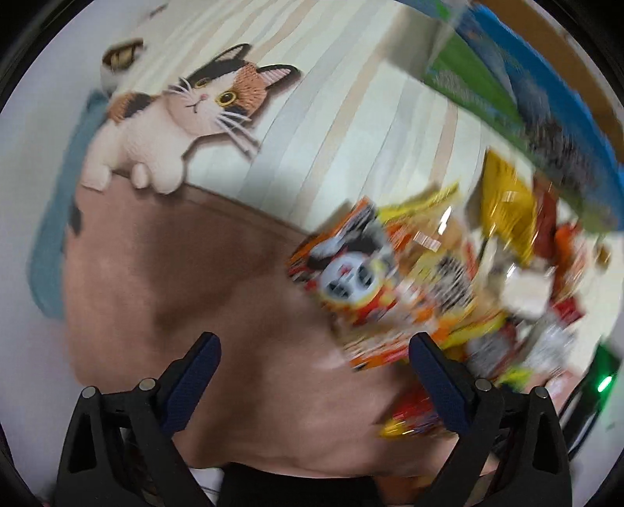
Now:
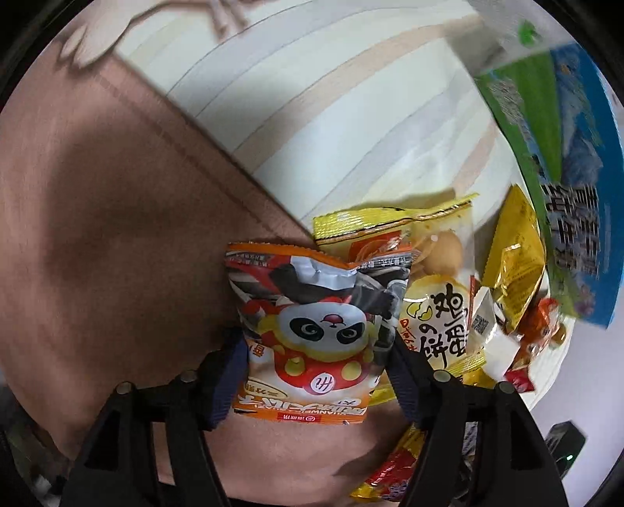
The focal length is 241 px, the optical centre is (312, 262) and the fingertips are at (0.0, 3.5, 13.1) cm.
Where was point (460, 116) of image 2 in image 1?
[419, 121]
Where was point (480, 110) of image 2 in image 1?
[435, 103]
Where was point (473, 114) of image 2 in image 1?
[430, 111]
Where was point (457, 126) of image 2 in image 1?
[419, 131]
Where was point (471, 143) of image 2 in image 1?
[436, 137]
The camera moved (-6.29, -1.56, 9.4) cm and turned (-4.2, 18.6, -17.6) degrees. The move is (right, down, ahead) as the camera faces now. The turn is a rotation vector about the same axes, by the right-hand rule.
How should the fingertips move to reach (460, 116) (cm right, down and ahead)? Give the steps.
Same point in image 1: (419, 121)
Lens distortion: too large to triangulate
Estimated depth: about 11.1 cm
Right of the camera: about 9.5 cm
Down from the camera: about -9.4 cm
Offset = (right, down, depth) - fingertips = (9.5, -9.4, 11.1) - (0.0, 3.5, 13.1) = (9.5, -12.9, -2.0) cm
Between the fingers? no
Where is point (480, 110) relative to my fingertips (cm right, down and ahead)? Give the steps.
Same point in image 1: (435, 103)
Lens distortion: too large to triangulate
Estimated depth: about 11.6 cm
Right of the camera: about 12.3 cm
Down from the camera: about -11.2 cm
Offset = (right, down, depth) - fingertips = (12.3, -11.2, 11.6) - (0.0, 3.5, 13.1) = (12.3, -14.7, -1.5) cm
Between the fingers? no
